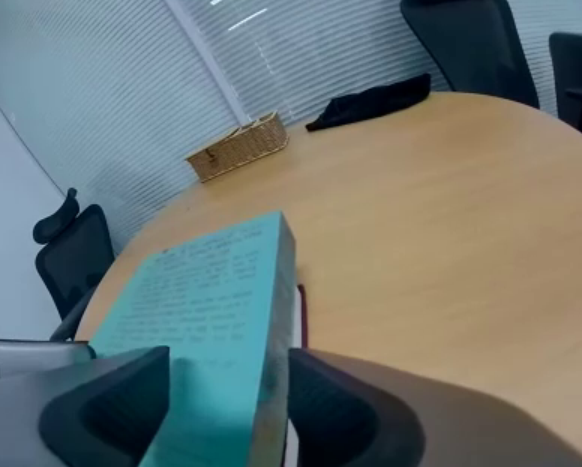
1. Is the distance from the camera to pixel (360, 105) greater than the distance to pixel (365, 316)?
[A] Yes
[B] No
A
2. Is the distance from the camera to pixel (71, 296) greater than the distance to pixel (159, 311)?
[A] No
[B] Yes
B
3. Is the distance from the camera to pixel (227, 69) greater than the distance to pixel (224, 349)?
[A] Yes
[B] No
A
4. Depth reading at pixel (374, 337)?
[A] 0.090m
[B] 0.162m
B
